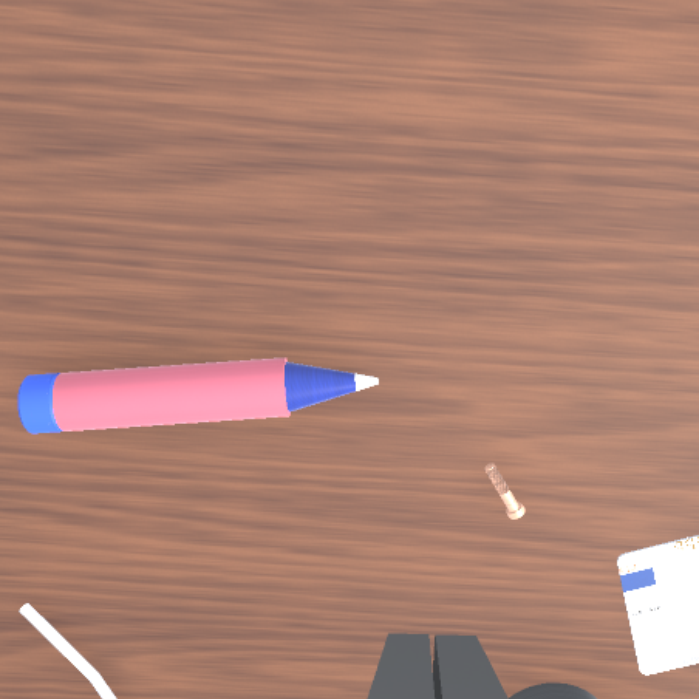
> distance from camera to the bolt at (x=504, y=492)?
Maybe 26.7 centimetres.
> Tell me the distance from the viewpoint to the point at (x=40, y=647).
29.3 centimetres or so.
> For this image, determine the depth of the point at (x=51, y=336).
Close to 25.6 centimetres.
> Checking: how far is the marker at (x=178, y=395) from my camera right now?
It's 24.3 centimetres away.
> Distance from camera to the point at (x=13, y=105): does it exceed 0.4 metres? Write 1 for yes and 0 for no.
0
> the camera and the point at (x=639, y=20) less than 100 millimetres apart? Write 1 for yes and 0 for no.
0
